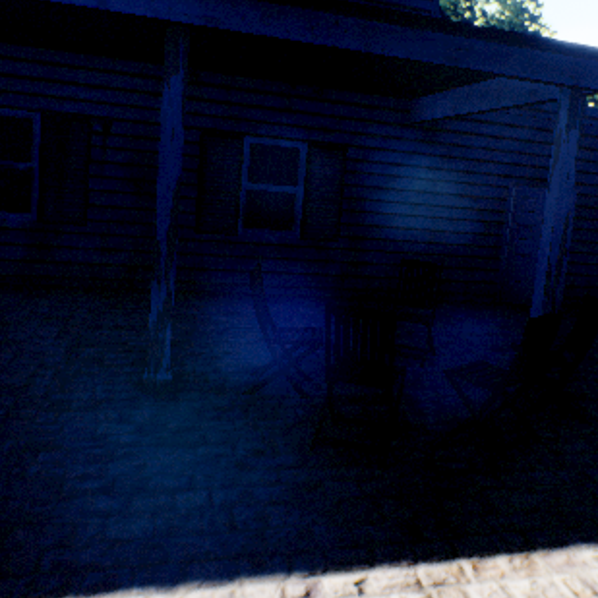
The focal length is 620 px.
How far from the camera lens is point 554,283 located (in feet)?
20.6

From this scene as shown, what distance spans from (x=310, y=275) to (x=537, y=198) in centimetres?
444

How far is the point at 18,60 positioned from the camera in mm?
9147

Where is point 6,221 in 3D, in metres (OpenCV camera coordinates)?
(-4.28, -1.19, 9.59)

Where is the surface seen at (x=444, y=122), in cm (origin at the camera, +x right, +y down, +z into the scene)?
(259, -314, 1057)

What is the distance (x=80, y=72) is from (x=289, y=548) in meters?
8.15

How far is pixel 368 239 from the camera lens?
10.7 m

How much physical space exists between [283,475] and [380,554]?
102 cm

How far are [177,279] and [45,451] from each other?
594 centimetres

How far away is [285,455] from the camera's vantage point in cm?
461

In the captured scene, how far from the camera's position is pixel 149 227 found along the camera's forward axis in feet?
32.8

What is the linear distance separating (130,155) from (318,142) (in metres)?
2.98

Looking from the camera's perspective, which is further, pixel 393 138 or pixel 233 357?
pixel 393 138

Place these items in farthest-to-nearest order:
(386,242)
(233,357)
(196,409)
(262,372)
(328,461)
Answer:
(386,242) → (233,357) → (262,372) → (196,409) → (328,461)

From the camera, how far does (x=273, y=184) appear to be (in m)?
10.5

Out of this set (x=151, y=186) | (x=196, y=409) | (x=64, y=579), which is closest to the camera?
(x=64, y=579)

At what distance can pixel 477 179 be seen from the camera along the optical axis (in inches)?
430

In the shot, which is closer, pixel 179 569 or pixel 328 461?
pixel 179 569

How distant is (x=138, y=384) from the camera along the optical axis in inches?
232

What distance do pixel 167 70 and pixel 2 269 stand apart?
229 inches

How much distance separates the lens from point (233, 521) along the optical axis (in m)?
3.74

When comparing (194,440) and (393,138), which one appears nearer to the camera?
(194,440)

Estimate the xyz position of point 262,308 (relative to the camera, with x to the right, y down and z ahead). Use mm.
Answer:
(-320, 71, 5866)
